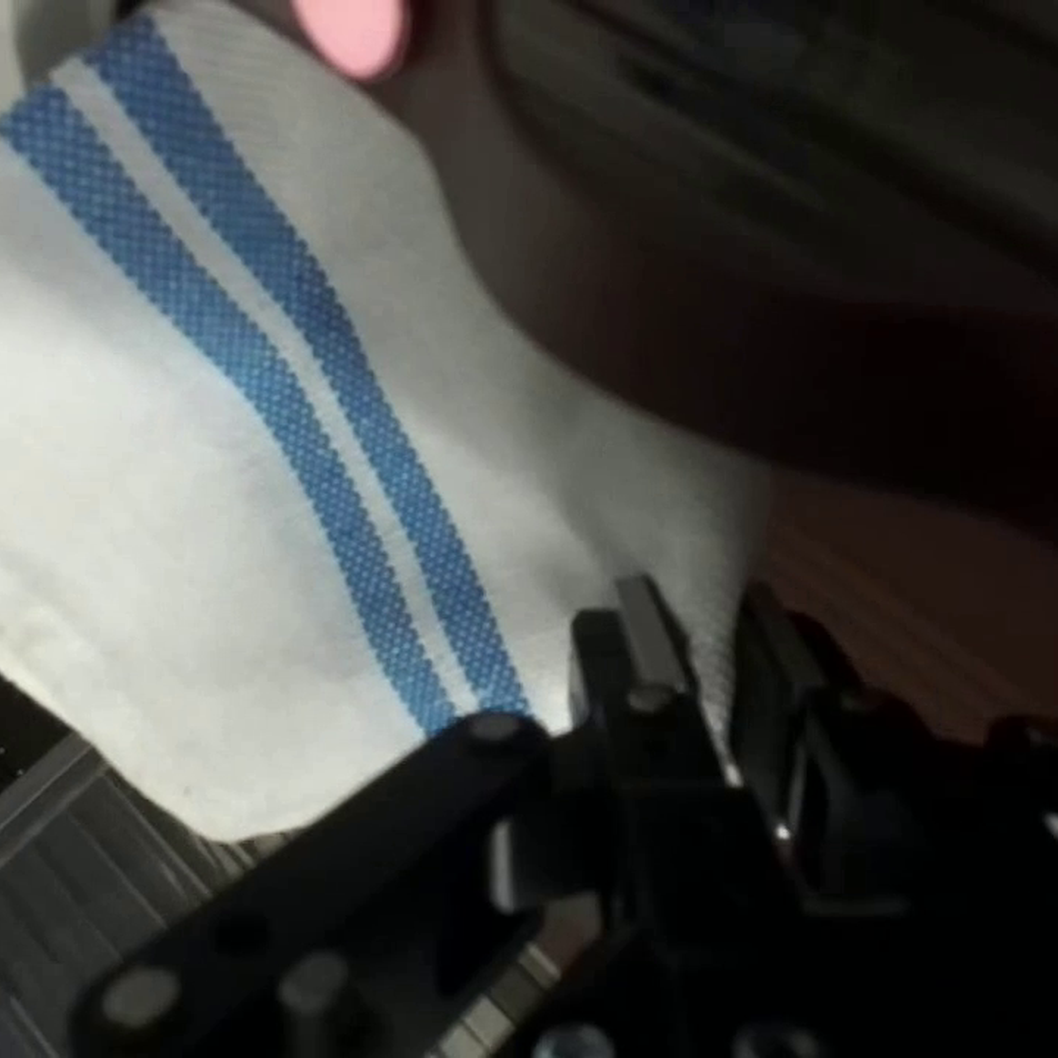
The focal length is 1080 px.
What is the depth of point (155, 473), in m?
0.18
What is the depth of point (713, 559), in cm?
16.5
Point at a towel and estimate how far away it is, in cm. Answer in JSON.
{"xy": [168, 426], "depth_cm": 17.6}
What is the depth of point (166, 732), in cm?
19.1
